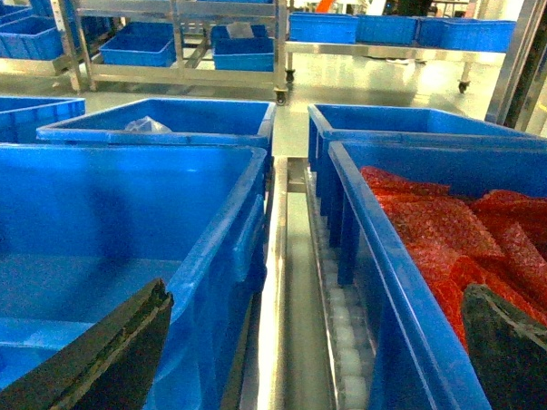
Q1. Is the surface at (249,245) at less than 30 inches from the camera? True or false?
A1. true

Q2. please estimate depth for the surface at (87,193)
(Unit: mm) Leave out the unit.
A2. 474

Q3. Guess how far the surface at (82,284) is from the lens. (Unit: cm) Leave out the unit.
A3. 46

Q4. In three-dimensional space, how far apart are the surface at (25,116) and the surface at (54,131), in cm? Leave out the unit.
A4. 33

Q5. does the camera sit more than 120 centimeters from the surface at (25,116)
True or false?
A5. false

